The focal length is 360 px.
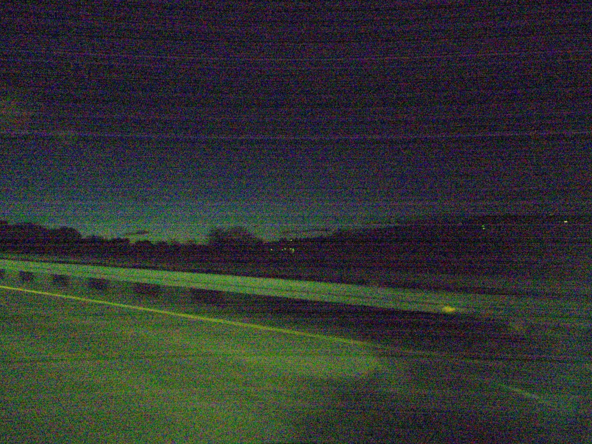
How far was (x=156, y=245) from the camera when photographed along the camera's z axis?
35.1 m

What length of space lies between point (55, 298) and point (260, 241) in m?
39.8

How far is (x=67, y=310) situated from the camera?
6977mm

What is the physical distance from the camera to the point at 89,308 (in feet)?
23.6

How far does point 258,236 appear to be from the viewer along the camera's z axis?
48.1 metres

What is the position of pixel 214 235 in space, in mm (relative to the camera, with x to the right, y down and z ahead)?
(-10128, 1627, 44802)

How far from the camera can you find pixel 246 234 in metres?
46.0

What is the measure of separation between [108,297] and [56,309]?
1.34 metres

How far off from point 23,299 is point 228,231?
3738 cm

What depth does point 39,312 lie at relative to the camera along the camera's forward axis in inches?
268

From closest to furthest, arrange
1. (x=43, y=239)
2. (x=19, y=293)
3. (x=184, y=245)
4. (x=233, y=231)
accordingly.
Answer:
(x=19, y=293) → (x=43, y=239) → (x=184, y=245) → (x=233, y=231)

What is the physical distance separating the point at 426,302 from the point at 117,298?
54.6m

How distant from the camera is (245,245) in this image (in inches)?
1652

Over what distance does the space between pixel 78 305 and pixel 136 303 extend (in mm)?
1126

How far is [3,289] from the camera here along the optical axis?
9547 millimetres

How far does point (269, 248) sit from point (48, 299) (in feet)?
134

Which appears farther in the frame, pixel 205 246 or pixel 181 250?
pixel 205 246

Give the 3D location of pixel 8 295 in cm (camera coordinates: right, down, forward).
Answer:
(-695, 172, 865)

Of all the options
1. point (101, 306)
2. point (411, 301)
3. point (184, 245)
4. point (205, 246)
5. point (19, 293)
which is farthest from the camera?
point (411, 301)

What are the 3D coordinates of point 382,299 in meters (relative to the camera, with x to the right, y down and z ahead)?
(18.32, 16.10, 77.93)

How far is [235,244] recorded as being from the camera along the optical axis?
145 ft

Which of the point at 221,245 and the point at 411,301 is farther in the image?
the point at 411,301

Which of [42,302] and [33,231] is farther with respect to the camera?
[33,231]
